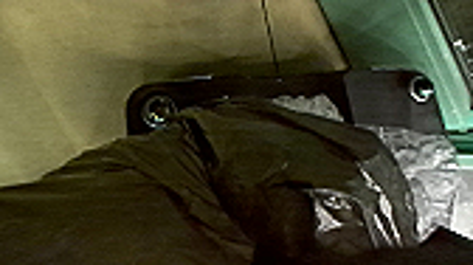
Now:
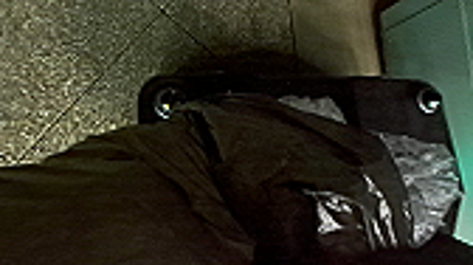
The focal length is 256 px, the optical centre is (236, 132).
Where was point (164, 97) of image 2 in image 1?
[153, 106]
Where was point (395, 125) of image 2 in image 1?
[390, 117]
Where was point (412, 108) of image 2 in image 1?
[405, 98]
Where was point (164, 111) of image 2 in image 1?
[154, 120]
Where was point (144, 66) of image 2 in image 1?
[132, 76]
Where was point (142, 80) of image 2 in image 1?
[130, 91]
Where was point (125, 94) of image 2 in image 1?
[114, 107]
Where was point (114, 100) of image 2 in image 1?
[103, 114]
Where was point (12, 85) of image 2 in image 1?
out of view
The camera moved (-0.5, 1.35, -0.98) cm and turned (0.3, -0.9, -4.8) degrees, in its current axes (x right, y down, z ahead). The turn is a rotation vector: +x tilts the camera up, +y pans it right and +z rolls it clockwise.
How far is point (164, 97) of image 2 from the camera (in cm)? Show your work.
Same point in image 1: (153, 106)
Lens distortion: small
With the camera's turn undone = (153, 106) rotated by (-0.3, 0.9, 4.8) degrees = (160, 101)
Parallax in x = 160 − 164 = -4 px, too small to triangulate
Depth ≈ 43.7 cm
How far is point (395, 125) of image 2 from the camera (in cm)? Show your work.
Same point in image 1: (390, 117)
Lens distortion: small
With the camera's turn undone = (390, 117) rotated by (-0.3, 0.9, 4.8) degrees = (396, 131)
Parallax in y = 131 − 125 = 6 px, too small to triangulate
Depth ≈ 53.2 cm
